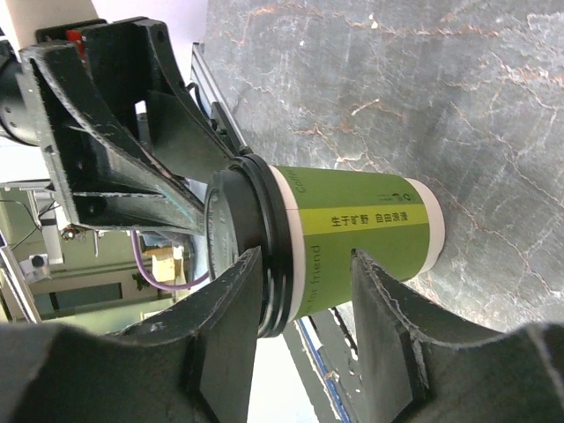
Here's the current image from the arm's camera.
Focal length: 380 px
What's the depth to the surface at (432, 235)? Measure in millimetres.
201 mm.
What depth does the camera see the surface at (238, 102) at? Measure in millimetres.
533 mm.
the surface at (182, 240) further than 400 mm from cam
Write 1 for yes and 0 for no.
1
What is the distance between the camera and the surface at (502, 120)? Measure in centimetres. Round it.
17 cm.
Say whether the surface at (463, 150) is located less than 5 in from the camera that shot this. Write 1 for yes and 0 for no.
0
